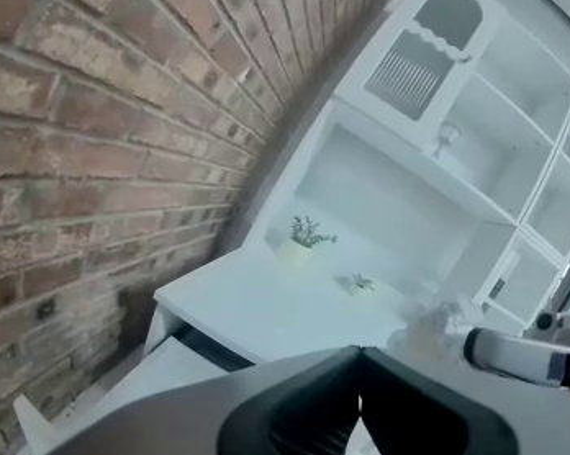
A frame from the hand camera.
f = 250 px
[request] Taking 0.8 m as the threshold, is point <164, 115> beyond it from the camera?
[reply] no
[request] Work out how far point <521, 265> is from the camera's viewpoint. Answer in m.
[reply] 0.709 m from the camera.
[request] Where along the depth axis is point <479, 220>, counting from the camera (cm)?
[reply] I'd say 77.0 cm.
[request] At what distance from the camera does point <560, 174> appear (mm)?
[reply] The camera is 546 mm from point <560, 174>.
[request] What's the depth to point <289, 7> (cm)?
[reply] It's 41.7 cm away.
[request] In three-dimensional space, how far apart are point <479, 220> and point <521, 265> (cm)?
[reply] I get 29.1 cm.
